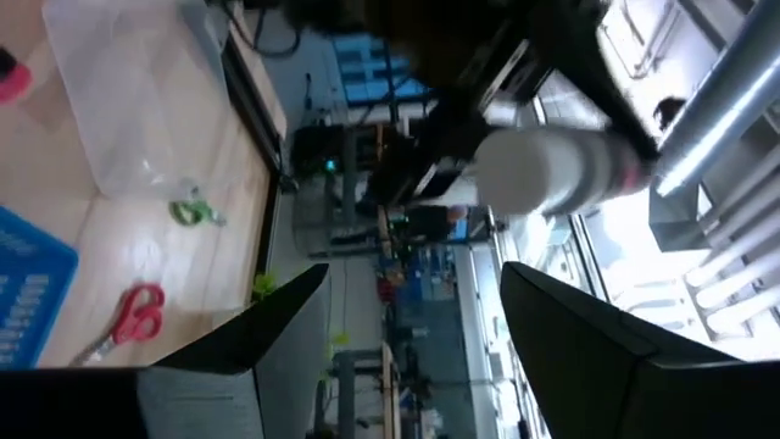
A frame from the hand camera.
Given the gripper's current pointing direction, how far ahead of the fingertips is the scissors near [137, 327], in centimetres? 22.8 centimetres.
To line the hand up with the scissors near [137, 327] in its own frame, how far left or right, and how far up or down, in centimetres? Left by 25.9 centimetres, down by 18.3 centimetres.
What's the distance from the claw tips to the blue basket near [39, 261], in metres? 0.282 metres.
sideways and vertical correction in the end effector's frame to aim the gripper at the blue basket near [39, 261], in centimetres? Left by 24.0 centimetres, down by 6.3 centimetres.
